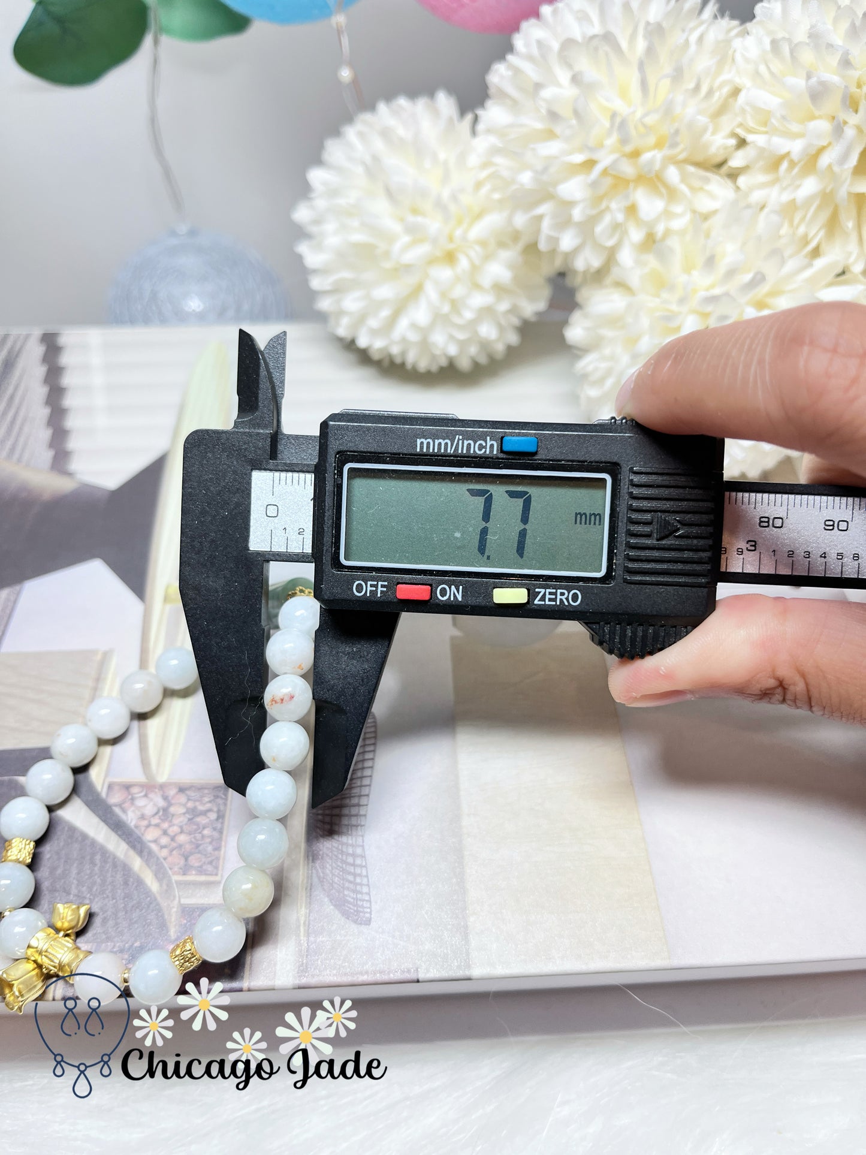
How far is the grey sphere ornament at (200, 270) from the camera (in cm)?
24.8
